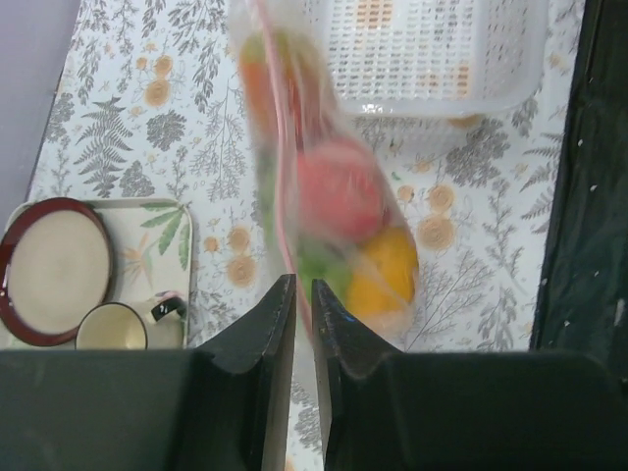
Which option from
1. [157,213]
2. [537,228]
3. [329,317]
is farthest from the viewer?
[157,213]

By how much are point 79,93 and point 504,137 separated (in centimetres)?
59.7

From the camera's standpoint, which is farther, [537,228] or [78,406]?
[537,228]

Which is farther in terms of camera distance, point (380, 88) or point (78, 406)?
point (380, 88)

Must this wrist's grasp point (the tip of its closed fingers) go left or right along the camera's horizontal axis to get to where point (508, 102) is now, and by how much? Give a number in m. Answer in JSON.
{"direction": "right", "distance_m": 0.187}

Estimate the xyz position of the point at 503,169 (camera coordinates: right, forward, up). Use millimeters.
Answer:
(221, 427, 78)

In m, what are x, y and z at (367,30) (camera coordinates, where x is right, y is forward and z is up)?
(0.077, 0.482, 0.263)

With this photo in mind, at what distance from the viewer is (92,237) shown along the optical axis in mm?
526

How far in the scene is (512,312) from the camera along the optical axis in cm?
40.8

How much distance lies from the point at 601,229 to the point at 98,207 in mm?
621

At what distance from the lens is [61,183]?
568 millimetres

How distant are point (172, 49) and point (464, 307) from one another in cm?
52.2

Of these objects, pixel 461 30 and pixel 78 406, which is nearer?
pixel 78 406

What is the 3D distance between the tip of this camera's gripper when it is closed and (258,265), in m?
0.34

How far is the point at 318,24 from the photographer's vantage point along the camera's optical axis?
0.50 metres

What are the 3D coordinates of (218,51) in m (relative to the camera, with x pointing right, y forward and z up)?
(-0.122, 0.531, 0.260)

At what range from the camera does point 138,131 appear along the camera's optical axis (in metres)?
0.55

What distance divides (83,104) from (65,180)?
0.12 meters

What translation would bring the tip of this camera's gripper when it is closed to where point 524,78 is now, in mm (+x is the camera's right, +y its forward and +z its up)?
(199, 195, 164)

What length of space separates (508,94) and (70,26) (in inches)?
25.32

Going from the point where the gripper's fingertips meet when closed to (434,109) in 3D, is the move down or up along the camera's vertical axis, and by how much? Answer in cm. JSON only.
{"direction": "up", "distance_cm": 14.8}

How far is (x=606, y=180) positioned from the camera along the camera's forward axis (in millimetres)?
403

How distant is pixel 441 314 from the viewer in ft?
1.39

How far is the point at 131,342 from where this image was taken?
429 mm

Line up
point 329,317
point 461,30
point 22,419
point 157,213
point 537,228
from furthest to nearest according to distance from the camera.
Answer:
point 157,213 > point 461,30 > point 537,228 > point 329,317 > point 22,419

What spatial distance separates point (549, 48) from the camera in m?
0.43

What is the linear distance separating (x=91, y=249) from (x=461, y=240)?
477 millimetres
